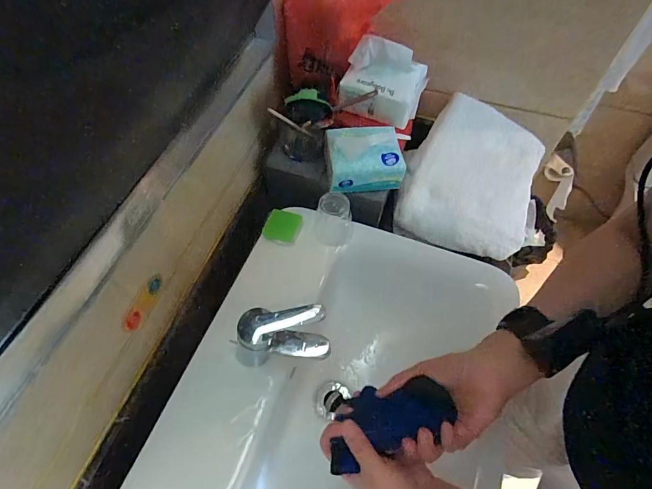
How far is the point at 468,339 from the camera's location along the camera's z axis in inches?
25.42

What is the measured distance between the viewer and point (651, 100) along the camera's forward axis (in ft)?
3.68

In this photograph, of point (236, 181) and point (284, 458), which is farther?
point (236, 181)

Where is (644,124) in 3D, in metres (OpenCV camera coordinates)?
(0.999, -0.377, 1.183)

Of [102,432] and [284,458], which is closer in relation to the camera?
[102,432]

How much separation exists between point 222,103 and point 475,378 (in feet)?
1.50

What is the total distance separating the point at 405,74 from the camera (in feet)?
2.06

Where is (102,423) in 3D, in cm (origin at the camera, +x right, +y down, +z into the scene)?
(-28.1, 22.6, 49.8)

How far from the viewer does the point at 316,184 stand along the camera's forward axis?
72.2 centimetres

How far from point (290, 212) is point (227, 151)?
150 mm

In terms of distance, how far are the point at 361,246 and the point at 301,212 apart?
0.12m

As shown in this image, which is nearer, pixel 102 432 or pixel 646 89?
pixel 102 432

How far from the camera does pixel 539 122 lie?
0.73 meters

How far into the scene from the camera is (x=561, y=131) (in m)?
0.75

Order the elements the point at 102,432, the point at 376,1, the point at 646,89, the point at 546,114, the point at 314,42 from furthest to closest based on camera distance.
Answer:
the point at 646,89, the point at 546,114, the point at 314,42, the point at 376,1, the point at 102,432

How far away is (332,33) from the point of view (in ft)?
2.07

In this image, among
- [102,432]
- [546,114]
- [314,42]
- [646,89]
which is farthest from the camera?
[646,89]

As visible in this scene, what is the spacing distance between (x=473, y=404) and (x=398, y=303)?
0.29 metres

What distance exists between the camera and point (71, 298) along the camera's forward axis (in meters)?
0.36

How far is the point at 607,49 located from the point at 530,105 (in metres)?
0.14

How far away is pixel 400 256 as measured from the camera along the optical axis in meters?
0.65

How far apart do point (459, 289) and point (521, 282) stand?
37.47 inches

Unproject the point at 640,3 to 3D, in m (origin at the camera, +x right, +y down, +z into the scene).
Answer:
(0.474, -0.363, 0.567)
